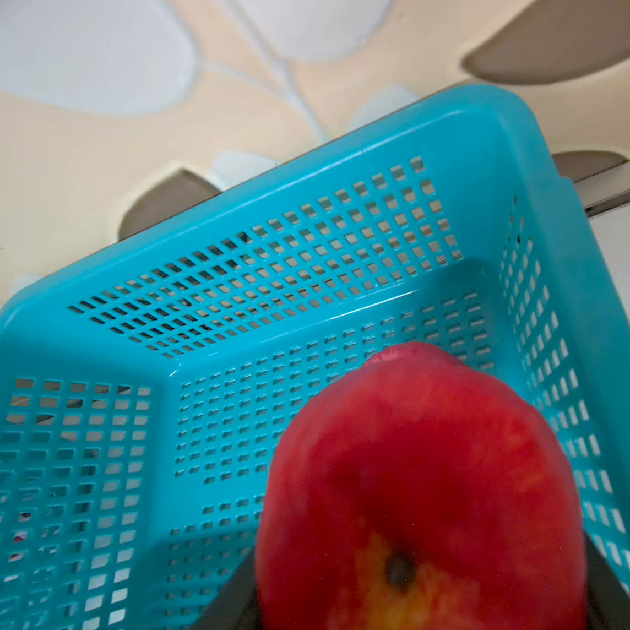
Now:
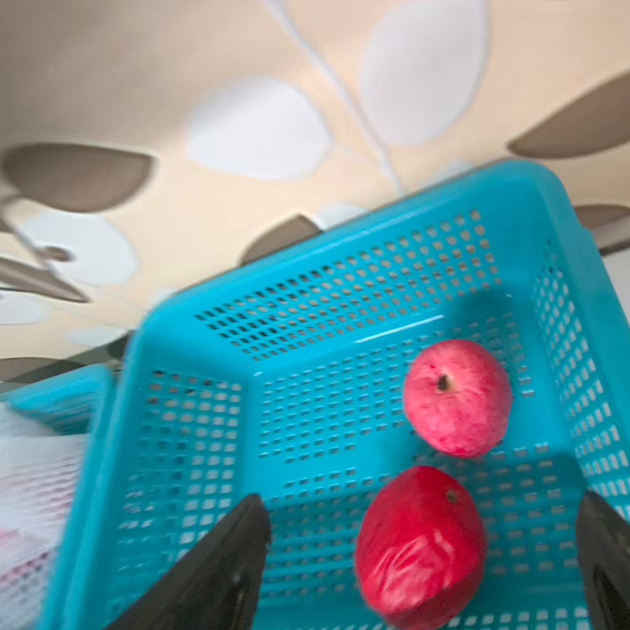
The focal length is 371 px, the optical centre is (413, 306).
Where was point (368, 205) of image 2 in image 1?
[278, 155]
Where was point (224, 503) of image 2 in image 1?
[127, 536]
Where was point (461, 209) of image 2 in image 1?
[401, 157]
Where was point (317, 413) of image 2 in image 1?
[241, 421]
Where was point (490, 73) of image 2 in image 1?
out of view
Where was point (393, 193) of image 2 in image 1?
[310, 136]
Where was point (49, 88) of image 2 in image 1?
out of view
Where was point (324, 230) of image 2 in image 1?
[223, 191]
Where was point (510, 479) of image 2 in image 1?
hidden
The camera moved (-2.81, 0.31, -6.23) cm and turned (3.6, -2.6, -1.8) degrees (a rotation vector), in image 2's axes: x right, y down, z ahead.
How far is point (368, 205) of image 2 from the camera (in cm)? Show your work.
In image 1: (278, 155)
Lens distortion: small, but non-square pixels can throw off triangulation
Depth ~ 26.6 cm
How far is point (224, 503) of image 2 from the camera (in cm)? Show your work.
In image 1: (127, 536)
Lens distortion: small, but non-square pixels can throw off triangulation
Depth ~ 32.0 cm
